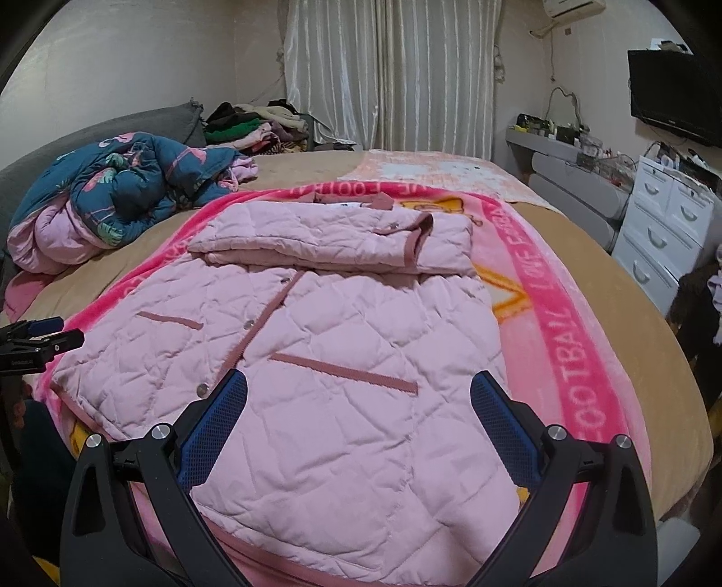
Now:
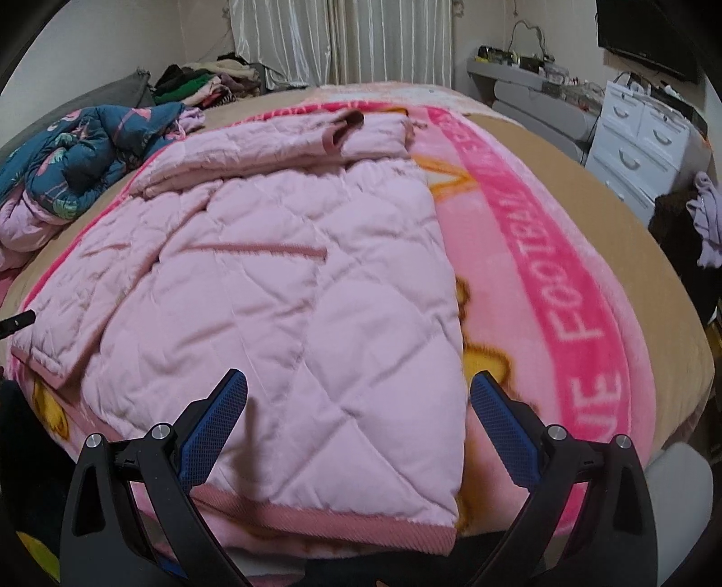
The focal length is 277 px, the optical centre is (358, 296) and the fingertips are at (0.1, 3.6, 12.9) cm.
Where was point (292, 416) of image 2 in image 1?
[403, 527]
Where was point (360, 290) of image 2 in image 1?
[451, 430]
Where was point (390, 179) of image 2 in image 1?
[462, 303]
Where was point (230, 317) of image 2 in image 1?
[345, 446]
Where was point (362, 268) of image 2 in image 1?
[449, 407]
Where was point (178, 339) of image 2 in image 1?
[300, 464]
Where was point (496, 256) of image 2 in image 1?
[544, 385]
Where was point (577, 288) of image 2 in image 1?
[603, 409]
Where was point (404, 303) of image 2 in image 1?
[482, 442]
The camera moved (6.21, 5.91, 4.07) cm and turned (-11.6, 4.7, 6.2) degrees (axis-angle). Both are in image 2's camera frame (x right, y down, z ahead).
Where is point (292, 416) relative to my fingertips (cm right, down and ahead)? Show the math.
Match in image 1: (403, 527)
Lens distortion: too large to triangulate
Depth ~ 11.8 cm
Right of the camera ~ -3.1 cm
Down from the camera ~ 5.6 cm
Offset = (right, down, depth) - fingertips = (-3.1, 5.6, 11.8) - (0.1, 3.6, 12.9) = (-3.2, 2.0, -1.1) cm
Between the fingers? maybe
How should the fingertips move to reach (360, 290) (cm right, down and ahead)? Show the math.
Match in image 1: (451, 430)
Lens distortion: too large to triangulate
Depth ~ 17.0 cm
Right of the camera = (x - centre x) * depth / focal length = (360 - 358) * 17.0 / 277 = 0.1 cm
Down from the camera = (y - centre y) * depth / focal length = (290 - 296) * 17.0 / 277 = -0.4 cm
Offset = (right, down, depth) - fingertips = (0.1, -0.4, 17.0) - (0.1, 3.6, 12.9) = (0.0, -4.0, 4.1) cm
Between the fingers? no
